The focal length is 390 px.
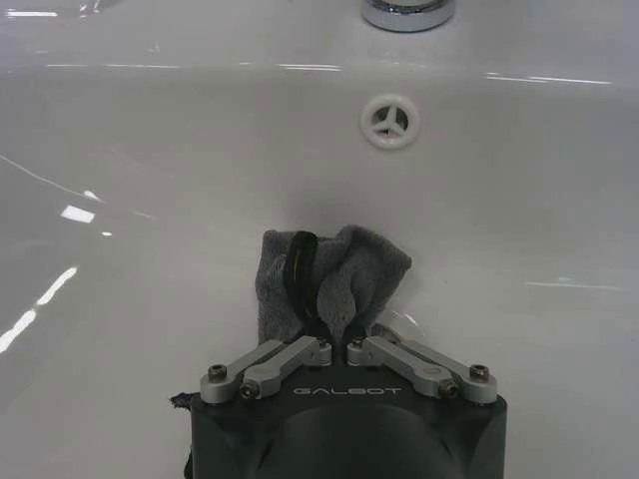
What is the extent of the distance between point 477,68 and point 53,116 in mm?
241

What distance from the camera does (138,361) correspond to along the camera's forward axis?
9.31 inches

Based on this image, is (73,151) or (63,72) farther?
(73,151)

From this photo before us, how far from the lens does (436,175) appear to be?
190 mm

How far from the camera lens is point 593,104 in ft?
0.515

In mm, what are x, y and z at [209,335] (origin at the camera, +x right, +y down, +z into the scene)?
(-65, 58, 236)

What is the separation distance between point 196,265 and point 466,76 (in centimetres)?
18.8

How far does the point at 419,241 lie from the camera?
0.703 feet

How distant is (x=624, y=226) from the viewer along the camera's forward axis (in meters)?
0.195

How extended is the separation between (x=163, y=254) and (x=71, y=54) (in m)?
0.126

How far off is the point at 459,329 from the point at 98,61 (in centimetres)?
24.7

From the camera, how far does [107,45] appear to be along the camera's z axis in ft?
0.692

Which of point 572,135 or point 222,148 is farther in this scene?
point 222,148

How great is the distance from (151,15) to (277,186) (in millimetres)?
127

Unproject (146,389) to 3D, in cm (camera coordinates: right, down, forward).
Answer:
(-10.2, 8.9, 23.0)

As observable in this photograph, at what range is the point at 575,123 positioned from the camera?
16.1 cm

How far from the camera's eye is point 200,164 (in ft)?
0.729

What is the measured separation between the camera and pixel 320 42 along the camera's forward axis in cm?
18.9

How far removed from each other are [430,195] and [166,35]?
169 millimetres

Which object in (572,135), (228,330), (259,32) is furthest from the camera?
(228,330)

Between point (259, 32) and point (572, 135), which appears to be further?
point (259, 32)

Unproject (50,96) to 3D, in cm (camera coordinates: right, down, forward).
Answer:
(-15.6, -8.6, 22.4)

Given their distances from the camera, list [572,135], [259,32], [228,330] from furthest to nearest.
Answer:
[228,330], [259,32], [572,135]
